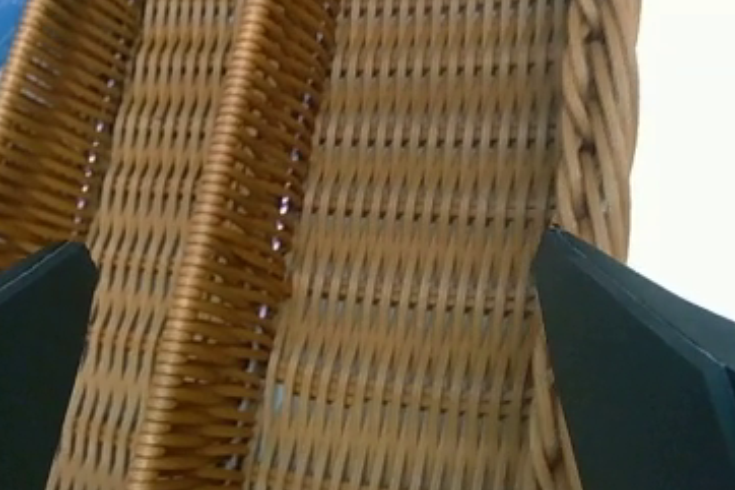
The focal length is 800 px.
Input: Is the separation between the wicker tray at <323, 64> and the tool tip below 5.2 centimeters?
A: No
B: Yes
Output: A
